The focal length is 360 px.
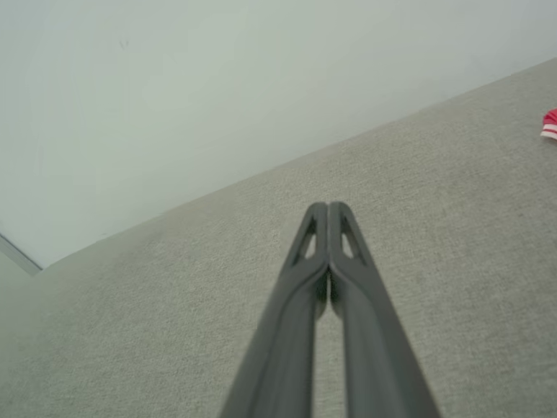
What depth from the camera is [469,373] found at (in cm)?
17.1

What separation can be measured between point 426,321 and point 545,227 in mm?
99

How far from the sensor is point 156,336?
323 millimetres

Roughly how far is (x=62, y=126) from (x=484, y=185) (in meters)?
0.82

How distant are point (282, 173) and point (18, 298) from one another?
1.659 feet

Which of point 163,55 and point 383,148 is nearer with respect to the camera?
point 383,148

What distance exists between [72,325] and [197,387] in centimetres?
24.3

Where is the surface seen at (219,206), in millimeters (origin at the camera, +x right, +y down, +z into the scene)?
(-79, -5, 494)

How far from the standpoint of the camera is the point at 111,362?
13.04 inches

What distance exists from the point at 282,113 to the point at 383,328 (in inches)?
25.06

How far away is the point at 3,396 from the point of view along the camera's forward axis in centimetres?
38.5

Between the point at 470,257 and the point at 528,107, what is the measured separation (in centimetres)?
19.9

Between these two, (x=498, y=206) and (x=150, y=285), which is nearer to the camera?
(x=498, y=206)

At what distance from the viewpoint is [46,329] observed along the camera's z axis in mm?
455

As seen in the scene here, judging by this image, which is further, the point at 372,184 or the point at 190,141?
the point at 190,141

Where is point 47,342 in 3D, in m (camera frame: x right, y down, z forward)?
(-0.257, 0.149, 0.427)

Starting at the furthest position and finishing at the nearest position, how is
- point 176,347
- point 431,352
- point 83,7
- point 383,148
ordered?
point 83,7, point 383,148, point 176,347, point 431,352

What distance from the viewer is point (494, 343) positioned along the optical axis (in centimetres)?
17.3

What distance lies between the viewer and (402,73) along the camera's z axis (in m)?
0.58

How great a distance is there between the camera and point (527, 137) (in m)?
0.27

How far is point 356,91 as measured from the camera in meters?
0.61

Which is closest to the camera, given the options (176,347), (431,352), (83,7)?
(431,352)

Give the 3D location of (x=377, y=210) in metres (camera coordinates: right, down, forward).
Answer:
(0.086, 0.000, 0.297)
